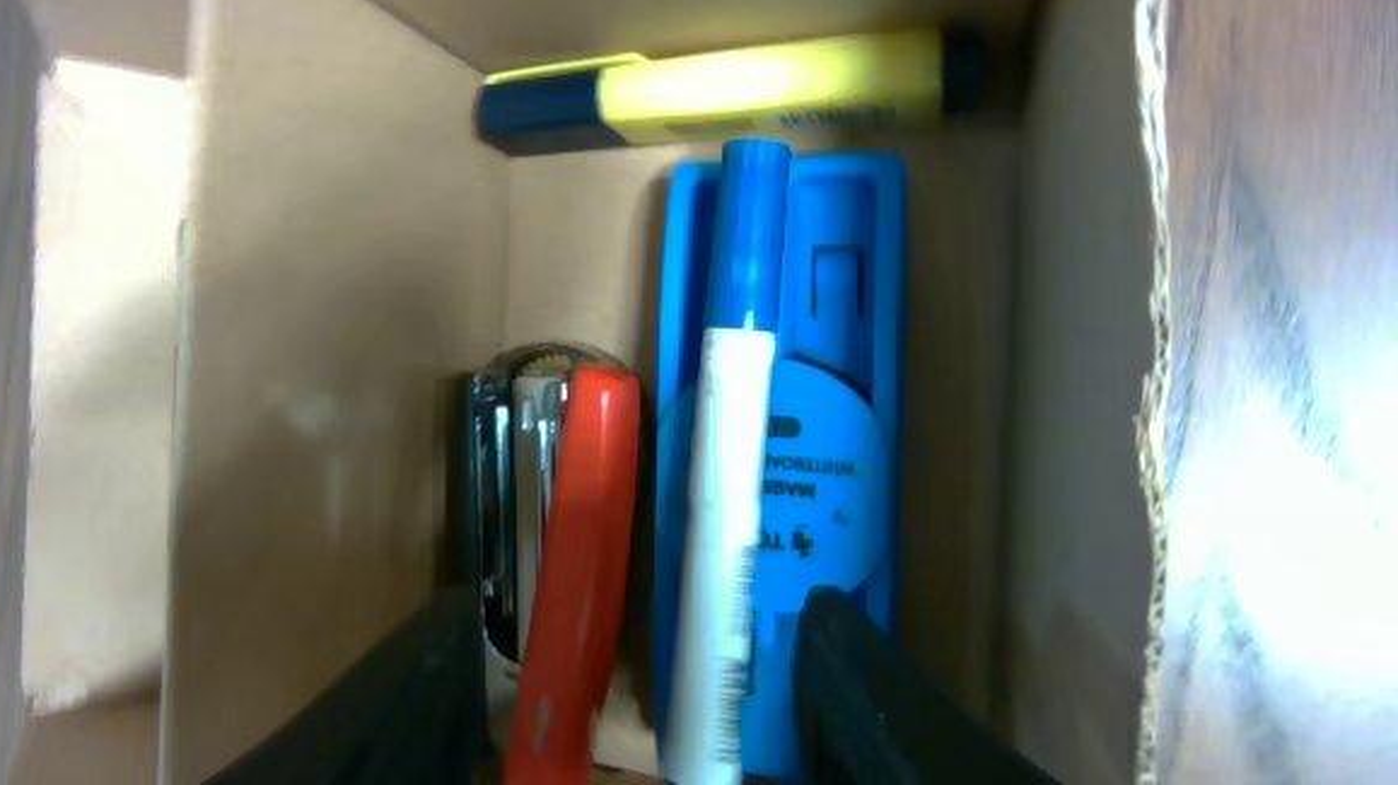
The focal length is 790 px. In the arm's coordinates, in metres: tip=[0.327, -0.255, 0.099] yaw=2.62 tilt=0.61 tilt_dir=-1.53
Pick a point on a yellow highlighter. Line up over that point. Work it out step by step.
Yellow highlighter: at (875, 80)
Where the gripper would land: (744, 532)
Gap right in the picture ≈ 0.026 m
Gap up in the picture ≈ 0.095 m
Picture right, in the arm's axes = (cos(yaw), sin(yaw)) = (cos(2.62), sin(2.62)) = (-0.867, 0.498)
Picture up, in the arm's axes = (-sin(yaw), cos(yaw)) = (-0.498, -0.867)
Move = gap right × picture right + gap up × picture up = 0.026 × (-0.867, 0.498) + 0.095 × (-0.498, -0.867) = (-0.070, -0.069) m
New position = tip + move = (0.327, -0.255) + (-0.070, -0.069) = (0.257, -0.324) m
Distance to move = √((-0.070)² + (-0.069)²) = 0.098 m
Lined up before the move (within 0.02 m)? 0.098 ≥ 0.02, so no
